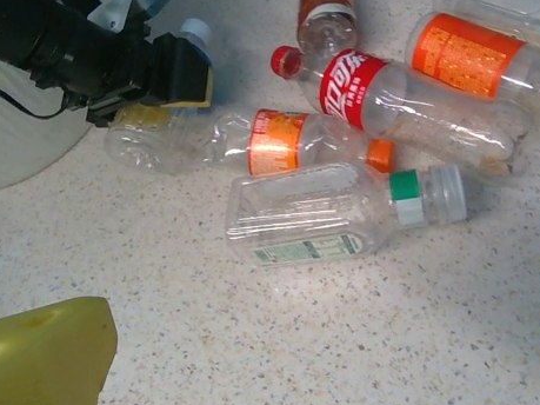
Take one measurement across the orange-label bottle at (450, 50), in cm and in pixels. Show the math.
Physical span ≈ 7.3 cm
Endpoints: (417, 38), (504, 70)
Span in the image = √((504 - 417)² + (70 - 38)²) = 93 px
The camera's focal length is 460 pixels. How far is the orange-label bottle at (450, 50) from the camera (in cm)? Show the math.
Depth = focal length · physical span / span in the image = 460 · 7.3 / 93 = 36.1 cm
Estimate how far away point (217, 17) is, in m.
0.58
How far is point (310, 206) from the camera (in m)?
0.31
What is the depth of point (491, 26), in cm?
36.9
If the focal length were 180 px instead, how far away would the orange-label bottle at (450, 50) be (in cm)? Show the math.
Depth = focal length · physical span / span in the image = 180 · 7.3 / 93 = 14.1 cm
